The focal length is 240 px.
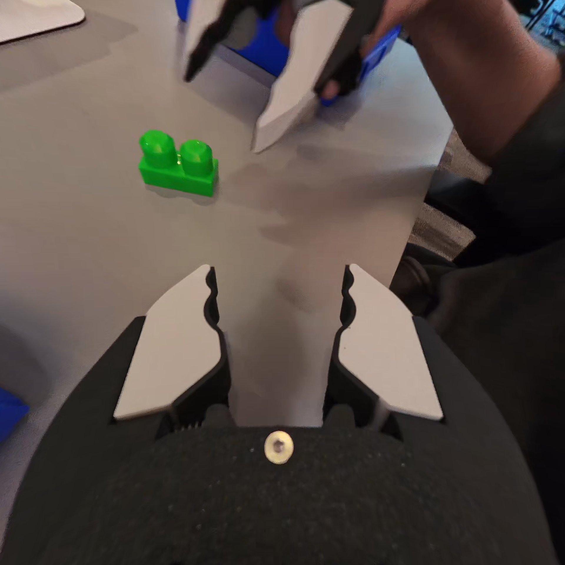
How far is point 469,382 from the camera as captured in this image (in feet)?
0.216

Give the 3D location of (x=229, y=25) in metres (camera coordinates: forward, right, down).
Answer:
(0.160, -0.035, -0.173)

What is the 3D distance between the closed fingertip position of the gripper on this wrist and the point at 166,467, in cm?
10.9

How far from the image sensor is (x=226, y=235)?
8.57 inches

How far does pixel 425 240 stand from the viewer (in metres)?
1.302

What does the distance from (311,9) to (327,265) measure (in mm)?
169

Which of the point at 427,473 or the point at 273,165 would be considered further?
the point at 273,165

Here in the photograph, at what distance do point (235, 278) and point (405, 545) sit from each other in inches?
7.11

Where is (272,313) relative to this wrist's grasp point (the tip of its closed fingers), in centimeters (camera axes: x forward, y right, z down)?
(5.3, -0.7, 3.5)

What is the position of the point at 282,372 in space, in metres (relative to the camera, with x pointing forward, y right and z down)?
(0.178, 0.000, 0.068)

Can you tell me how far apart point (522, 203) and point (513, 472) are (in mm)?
375

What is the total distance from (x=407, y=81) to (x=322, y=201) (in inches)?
14.77

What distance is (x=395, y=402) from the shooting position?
0.061 metres

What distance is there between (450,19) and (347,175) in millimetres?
148

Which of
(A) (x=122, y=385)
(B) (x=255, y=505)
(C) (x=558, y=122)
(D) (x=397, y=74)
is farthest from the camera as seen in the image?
(D) (x=397, y=74)

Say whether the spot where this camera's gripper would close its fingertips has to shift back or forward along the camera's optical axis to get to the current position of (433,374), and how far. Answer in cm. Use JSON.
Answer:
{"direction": "back", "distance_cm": 7.5}

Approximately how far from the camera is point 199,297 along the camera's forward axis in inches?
3.85

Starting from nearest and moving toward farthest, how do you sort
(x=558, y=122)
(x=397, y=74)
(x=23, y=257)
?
(x=23, y=257)
(x=558, y=122)
(x=397, y=74)

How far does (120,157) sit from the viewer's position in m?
0.229

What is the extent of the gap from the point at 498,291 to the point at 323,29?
288 millimetres

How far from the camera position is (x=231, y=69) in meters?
0.329

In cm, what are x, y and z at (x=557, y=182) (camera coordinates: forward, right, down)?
(25.9, 30.1, -11.0)

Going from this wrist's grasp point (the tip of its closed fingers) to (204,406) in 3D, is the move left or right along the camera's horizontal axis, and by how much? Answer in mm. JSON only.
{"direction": "left", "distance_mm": 22}

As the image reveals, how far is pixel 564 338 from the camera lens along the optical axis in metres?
0.191

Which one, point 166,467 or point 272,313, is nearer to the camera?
point 166,467

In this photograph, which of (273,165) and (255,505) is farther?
(273,165)

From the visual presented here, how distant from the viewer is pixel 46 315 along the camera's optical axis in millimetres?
161
